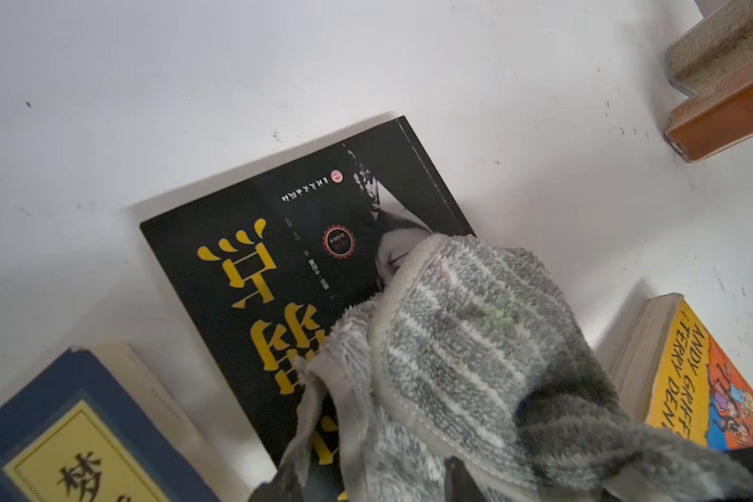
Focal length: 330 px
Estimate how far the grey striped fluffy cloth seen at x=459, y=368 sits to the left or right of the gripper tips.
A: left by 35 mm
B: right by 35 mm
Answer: B
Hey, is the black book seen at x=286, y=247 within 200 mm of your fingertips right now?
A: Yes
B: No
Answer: A
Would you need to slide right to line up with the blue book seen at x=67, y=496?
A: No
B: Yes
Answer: A
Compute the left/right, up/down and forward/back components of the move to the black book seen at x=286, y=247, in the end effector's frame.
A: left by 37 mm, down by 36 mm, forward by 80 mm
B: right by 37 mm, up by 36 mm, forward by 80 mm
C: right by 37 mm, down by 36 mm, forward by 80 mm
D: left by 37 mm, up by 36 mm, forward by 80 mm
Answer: D
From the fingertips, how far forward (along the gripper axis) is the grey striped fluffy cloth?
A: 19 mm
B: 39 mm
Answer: B
